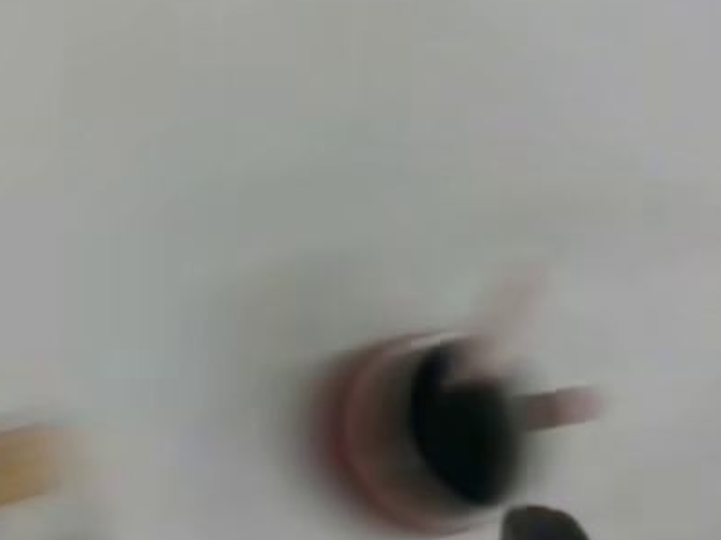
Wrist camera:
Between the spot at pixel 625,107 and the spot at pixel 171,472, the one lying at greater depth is the spot at pixel 625,107.
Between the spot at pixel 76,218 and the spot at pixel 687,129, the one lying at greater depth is the spot at pixel 687,129.
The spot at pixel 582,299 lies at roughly 60.0 cm from the camera.
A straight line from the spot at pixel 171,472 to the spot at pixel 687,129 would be 34.4 cm long.
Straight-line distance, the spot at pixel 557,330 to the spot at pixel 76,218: 25.4 cm.
